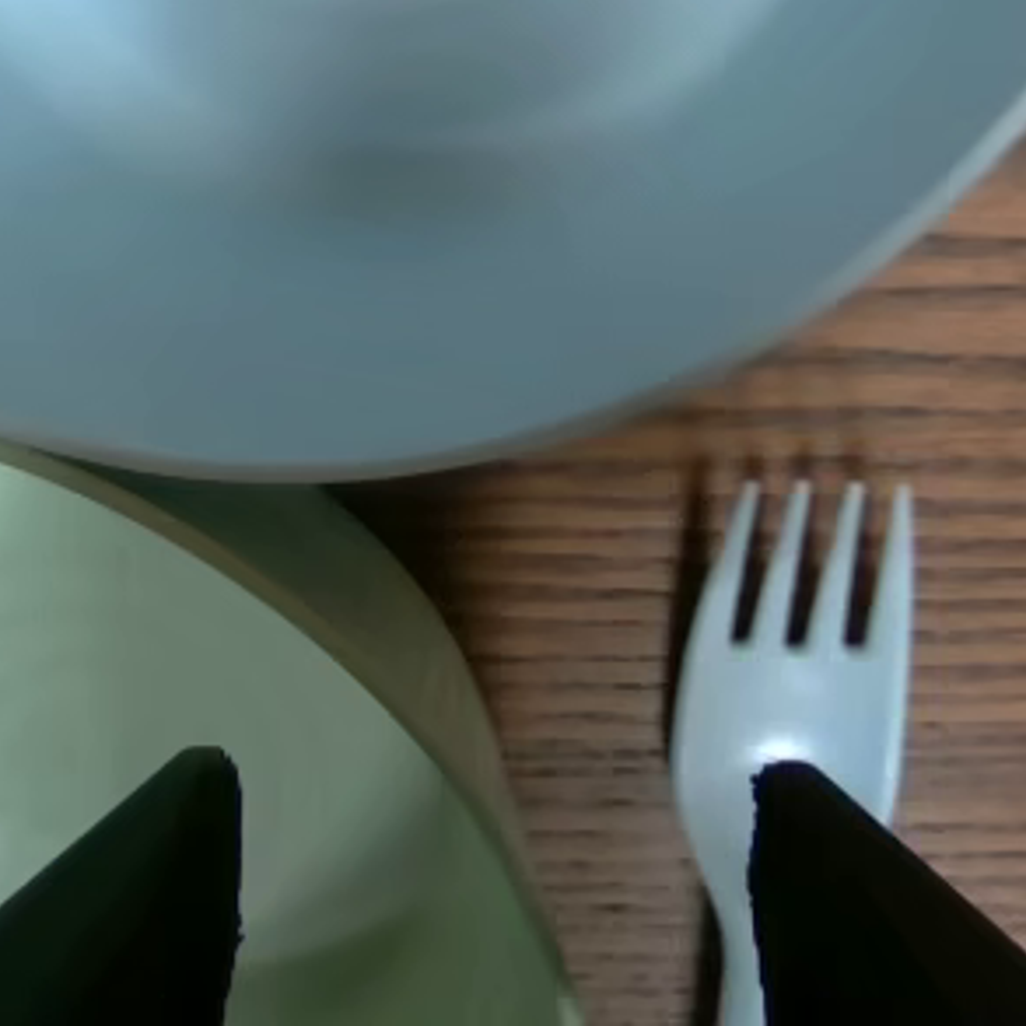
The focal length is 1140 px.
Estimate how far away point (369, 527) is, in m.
0.127
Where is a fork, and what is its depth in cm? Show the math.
Location: (786, 698)
Edge pixels: (675, 746), (902, 762)
Apparent size = sqrt((902 - 675)^2 + (762 - 746)^2) = 228 px
Physical size ≈ 2.5 cm
Depth = focal length * physical size / apparent size = 1140 * 2.5 / 228 = 12.5 cm
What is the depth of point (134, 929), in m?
0.069
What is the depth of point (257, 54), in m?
0.115
